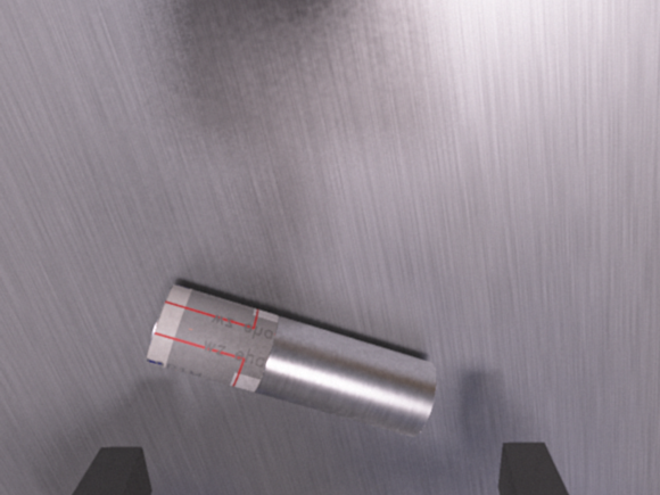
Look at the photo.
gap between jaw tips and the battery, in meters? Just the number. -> 0.023
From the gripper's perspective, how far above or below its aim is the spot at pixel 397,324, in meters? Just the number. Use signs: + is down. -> -0.013
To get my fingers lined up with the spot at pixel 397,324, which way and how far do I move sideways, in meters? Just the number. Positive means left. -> -0.017
